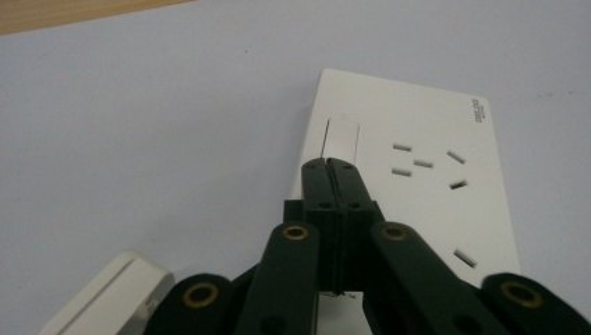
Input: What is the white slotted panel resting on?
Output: It's lying on a pale, whitish-lilac surface.
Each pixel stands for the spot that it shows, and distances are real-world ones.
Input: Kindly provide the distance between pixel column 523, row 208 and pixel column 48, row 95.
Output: About 25.7 centimetres.
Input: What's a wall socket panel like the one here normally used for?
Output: It's for plugging electrical devices into mains power.
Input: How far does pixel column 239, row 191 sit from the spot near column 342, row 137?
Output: About 5.4 centimetres.
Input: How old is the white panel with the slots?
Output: Can't tell its age from a photo.
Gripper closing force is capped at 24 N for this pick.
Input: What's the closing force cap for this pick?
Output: 24 N
